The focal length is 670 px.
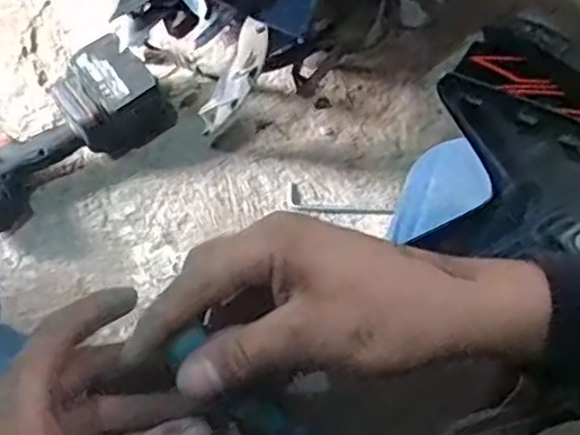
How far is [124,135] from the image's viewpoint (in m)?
0.784

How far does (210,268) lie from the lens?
269 millimetres

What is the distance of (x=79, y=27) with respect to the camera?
85.8 cm

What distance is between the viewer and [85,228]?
741 millimetres

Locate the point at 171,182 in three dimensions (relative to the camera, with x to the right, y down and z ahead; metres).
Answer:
(-0.138, -0.042, 0.772)

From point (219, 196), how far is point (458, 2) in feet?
1.235

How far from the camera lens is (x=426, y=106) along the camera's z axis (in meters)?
0.827

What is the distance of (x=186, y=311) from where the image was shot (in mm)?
266

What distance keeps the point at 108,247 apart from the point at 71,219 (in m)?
0.057

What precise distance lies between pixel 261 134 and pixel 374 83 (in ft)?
0.498

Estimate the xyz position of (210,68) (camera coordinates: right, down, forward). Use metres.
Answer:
(-0.100, -0.186, 0.831)

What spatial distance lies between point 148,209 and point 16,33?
0.322 metres

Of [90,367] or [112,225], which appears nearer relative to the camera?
[90,367]

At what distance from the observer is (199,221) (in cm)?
75.4

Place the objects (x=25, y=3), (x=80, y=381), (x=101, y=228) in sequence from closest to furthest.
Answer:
1. (x=80, y=381)
2. (x=101, y=228)
3. (x=25, y=3)

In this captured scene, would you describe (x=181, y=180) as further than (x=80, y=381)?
Yes

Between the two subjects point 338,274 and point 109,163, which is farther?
point 109,163

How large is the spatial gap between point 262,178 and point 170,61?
0.672ft

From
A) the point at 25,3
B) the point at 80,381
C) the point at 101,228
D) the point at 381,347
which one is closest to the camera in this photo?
the point at 381,347

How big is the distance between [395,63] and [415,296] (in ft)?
2.279

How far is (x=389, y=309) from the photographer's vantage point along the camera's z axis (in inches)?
10.01

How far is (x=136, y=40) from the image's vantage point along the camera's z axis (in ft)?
2.409

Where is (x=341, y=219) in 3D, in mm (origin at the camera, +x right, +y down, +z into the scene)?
(56, 2, 754)
